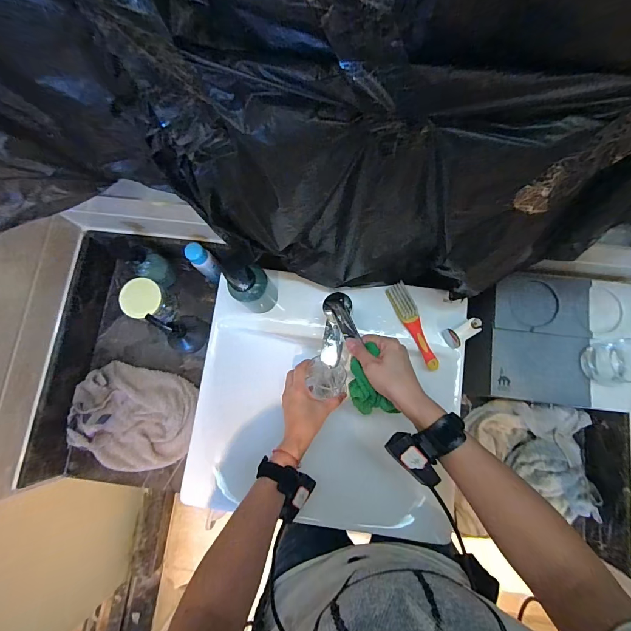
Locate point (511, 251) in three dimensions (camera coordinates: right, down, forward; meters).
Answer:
(0.227, -0.073, 0.391)

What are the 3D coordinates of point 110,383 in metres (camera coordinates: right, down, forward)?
(-0.437, 0.147, 0.739)

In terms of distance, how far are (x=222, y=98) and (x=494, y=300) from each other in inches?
21.66

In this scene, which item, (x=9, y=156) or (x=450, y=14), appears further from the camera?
(x=9, y=156)

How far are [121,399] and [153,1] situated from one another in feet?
2.310

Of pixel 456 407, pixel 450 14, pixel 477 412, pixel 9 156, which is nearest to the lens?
pixel 450 14

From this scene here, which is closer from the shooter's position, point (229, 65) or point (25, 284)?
point (229, 65)

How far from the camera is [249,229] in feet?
1.469

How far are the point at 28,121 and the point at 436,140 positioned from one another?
396mm

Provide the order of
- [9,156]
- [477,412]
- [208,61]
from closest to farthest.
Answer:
[208,61] < [9,156] < [477,412]

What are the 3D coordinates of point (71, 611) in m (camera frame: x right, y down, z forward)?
(-0.680, 0.829, 0.955)

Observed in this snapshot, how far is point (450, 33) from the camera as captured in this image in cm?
21.4

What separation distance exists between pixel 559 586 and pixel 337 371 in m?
0.398

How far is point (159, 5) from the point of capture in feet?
0.713

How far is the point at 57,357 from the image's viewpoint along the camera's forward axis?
699 mm

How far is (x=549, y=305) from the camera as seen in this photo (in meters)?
0.615

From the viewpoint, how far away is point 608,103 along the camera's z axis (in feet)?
0.756

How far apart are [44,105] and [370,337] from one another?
1.435ft

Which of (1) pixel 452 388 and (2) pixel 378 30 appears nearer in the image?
(2) pixel 378 30

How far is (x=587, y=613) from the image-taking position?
0.950ft

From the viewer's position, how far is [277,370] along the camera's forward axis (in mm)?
700

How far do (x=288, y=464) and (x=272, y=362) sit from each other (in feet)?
0.802

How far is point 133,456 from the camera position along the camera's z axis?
2.383ft
